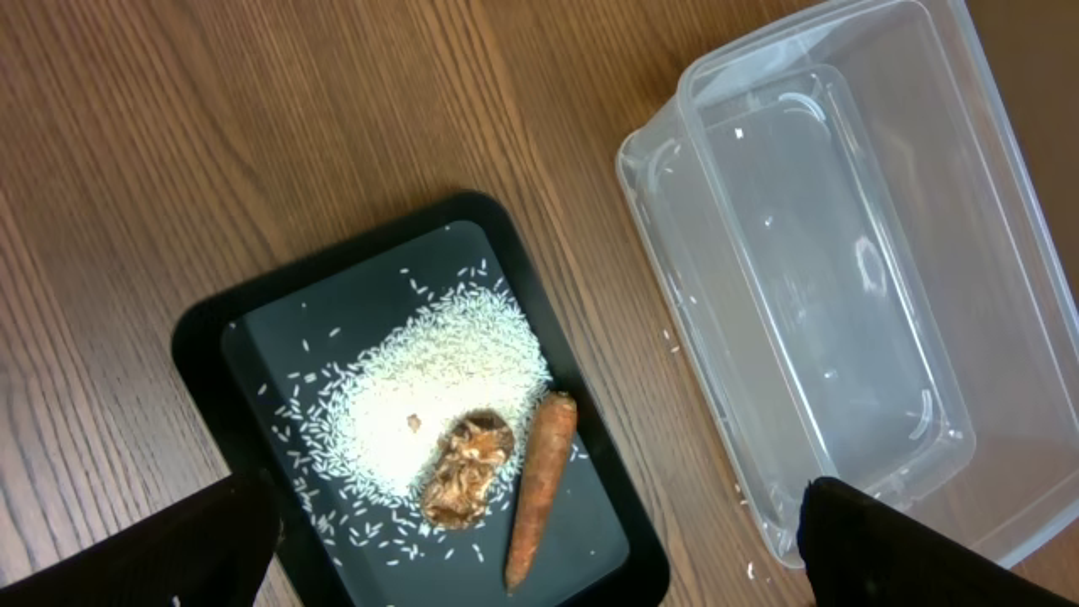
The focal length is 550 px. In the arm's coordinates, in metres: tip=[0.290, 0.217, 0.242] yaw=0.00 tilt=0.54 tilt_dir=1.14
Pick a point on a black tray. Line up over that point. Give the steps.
Black tray: at (343, 289)
Going straight down, the gripper lands at: (441, 372)
Offset right in the image ≈ -0.059 m
Offset up in the image ≈ 0.050 m
Image right, in the arm's axes = (cos(yaw), sin(yaw)) = (cos(0.00), sin(0.00)) = (1.000, 0.000)
Image up, in the arm's axes = (-sin(yaw), cos(yaw)) = (0.000, 1.000)
Move = offset right × image right + offset up × image up = -0.059 × (1.000, 0.000) + 0.050 × (0.000, 1.000) = (-0.059, 0.050) m
Goal = tip + move = (0.290, 0.217) + (-0.059, 0.050) = (0.231, 0.267) m
Distance to move = √((-0.059)² + 0.050²) = 0.077 m
Lined up before the move (within 0.02 m)? 0.077 ≥ 0.02, so no
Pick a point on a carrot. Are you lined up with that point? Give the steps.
Carrot: at (557, 412)
Going straight down, the gripper lands at: (441, 372)
Offset right in the image ≈ 0.066 m
Offset up in the image ≈ -0.021 m
Image right, in the arm's axes = (cos(yaw), sin(yaw)) = (cos(0.00), sin(0.00)) = (1.000, 0.000)
Image up, in the arm's axes = (-sin(yaw), cos(yaw)) = (0.000, 1.000)
Move = offset right × image right + offset up × image up = 0.066 × (1.000, 0.000) + (-0.021) × (0.000, 1.000) = (0.066, -0.021) m
Goal = tip + move = (0.290, 0.217) + (0.066, -0.021) = (0.356, 0.196) m
Distance to move = √(0.066² + (-0.021)²) = 0.069 m
Lined up (within 0.02 m)? 0.069 ≥ 0.02, so no
